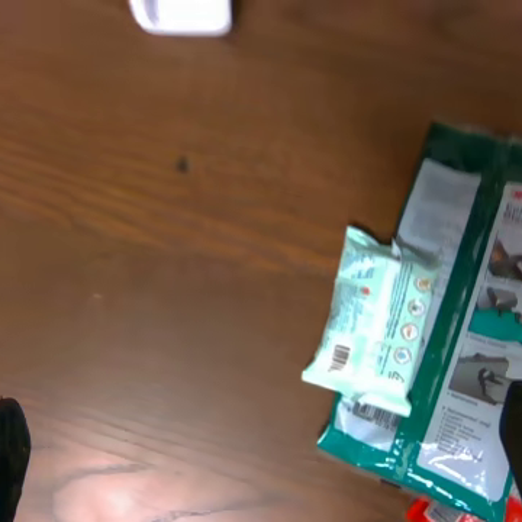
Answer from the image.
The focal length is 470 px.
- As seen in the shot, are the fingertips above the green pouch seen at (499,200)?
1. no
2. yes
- 1.
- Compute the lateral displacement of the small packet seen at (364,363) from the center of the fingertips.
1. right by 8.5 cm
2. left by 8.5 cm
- 1.
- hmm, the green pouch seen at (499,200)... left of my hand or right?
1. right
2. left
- 1.
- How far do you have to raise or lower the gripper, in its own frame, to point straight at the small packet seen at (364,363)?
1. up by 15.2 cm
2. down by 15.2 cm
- 2.
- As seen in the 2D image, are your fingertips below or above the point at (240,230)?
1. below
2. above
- 1.
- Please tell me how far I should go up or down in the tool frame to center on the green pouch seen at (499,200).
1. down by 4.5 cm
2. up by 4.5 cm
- 1.
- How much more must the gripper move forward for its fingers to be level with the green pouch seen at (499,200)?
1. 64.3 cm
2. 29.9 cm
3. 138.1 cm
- 2.
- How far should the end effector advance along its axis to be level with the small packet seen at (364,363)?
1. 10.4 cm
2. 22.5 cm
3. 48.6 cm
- 2.
